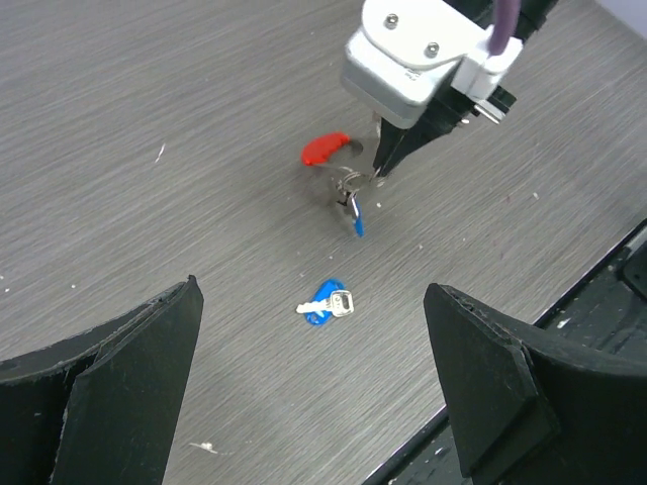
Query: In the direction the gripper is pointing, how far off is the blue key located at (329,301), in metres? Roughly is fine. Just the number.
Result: 0.12
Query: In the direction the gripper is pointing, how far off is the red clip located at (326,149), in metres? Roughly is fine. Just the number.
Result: 0.28
